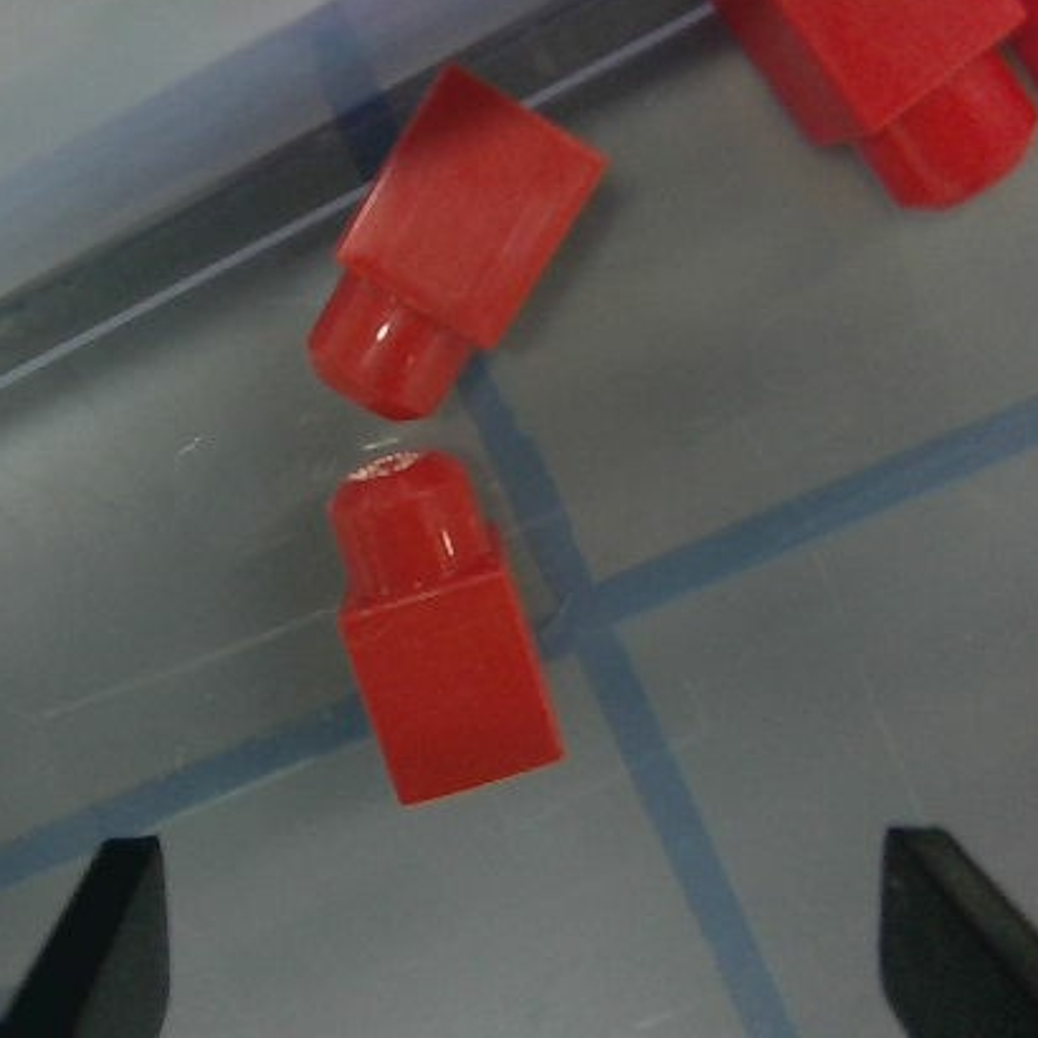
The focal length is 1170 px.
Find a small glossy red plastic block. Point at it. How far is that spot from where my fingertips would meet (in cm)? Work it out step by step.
Where the fingertips would meet: pixel (515, 856), depth ≈ 16.0 cm
Small glossy red plastic block: pixel (444, 649), depth ≈ 20.1 cm
Ahead = object depth - fingertip depth = 20.1 - 16.0 = 4.1 cm
Right of the fingertips ≈ -0.9 cm
Down from the fingertips ≈ -2.1 cm
Straight-line distance = √(ahead² + right² + down²) = √(4.1² + (-0.9)² + (-2.1)²) = 4.7 cm
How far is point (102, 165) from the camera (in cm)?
17.9
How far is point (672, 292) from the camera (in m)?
0.228
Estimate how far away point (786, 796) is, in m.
0.245
